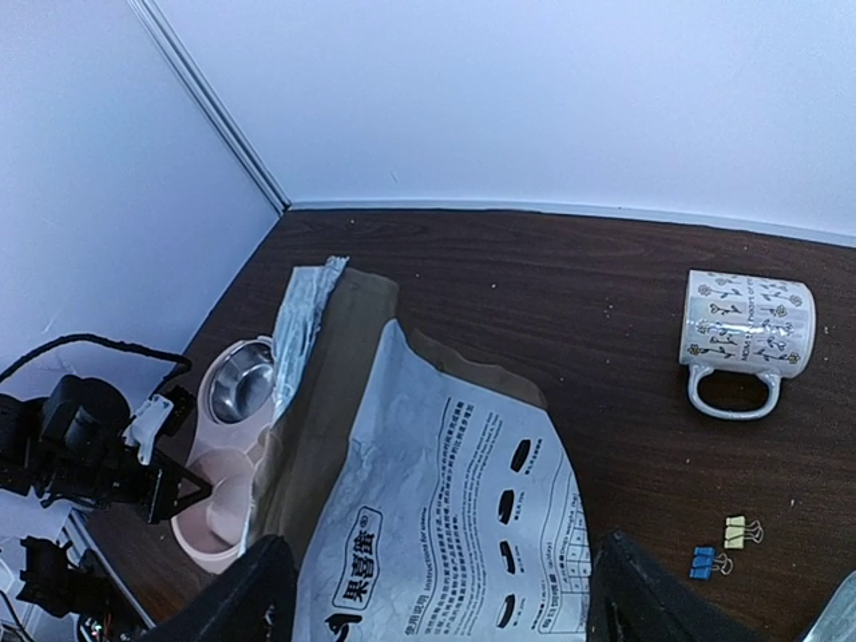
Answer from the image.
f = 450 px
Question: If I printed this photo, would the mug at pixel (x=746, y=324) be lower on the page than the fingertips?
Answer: No.

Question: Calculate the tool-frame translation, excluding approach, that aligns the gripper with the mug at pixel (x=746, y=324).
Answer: Shift 25.3 centimeters to the right and 4.3 centimeters down.

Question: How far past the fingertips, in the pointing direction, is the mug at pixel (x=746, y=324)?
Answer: Estimated 22.1 centimeters.

